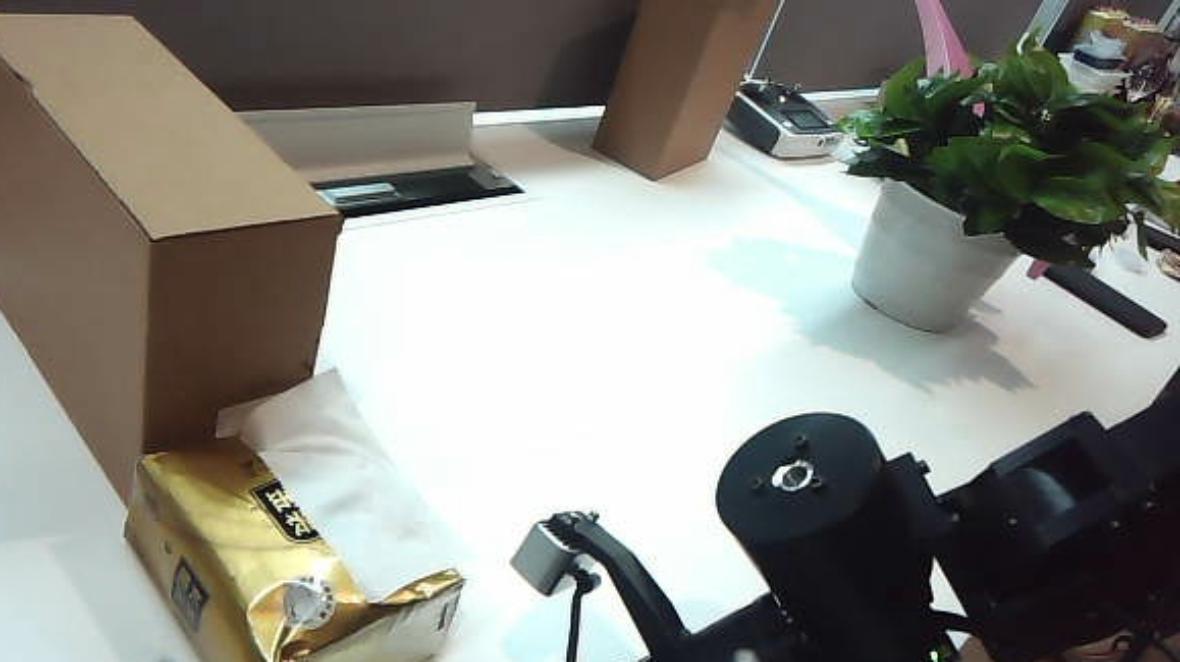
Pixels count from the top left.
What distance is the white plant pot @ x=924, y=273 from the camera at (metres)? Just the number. 0.925
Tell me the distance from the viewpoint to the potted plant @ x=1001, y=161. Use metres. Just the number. 0.815
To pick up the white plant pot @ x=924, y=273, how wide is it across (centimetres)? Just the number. 12.5
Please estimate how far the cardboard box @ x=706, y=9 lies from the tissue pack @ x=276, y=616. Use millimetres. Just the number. 820
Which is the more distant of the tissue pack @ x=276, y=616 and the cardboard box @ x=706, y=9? cardboard box
